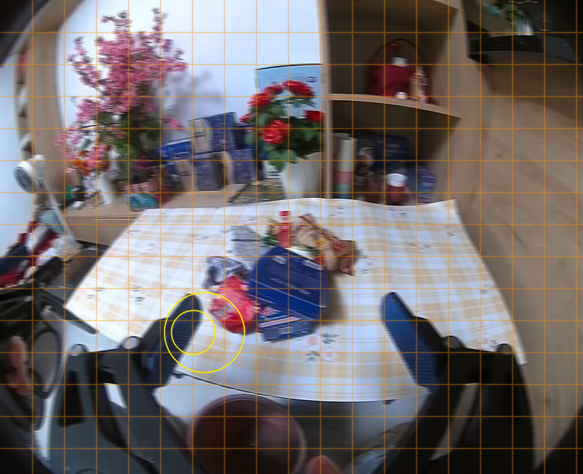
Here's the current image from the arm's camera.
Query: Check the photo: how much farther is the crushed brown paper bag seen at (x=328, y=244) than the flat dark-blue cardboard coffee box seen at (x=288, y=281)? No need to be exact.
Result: 7 centimeters
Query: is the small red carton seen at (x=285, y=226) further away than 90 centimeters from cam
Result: no
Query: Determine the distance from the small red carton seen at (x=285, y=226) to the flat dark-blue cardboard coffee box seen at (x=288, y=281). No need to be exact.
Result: 21 centimeters
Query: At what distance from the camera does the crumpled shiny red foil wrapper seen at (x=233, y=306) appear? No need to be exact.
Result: 39 centimeters
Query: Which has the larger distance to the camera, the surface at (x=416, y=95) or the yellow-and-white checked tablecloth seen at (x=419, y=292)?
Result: the surface at (x=416, y=95)
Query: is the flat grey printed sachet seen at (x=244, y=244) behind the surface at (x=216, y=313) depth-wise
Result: yes
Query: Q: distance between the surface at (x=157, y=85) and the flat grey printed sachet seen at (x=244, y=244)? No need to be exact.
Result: 107 centimeters
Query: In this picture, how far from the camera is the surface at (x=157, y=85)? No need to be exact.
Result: 85 centimeters
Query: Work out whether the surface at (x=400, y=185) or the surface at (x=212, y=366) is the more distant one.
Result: the surface at (x=400, y=185)
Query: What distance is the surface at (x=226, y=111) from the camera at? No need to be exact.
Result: 93 centimeters
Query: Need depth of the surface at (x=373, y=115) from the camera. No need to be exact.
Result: 82 centimeters
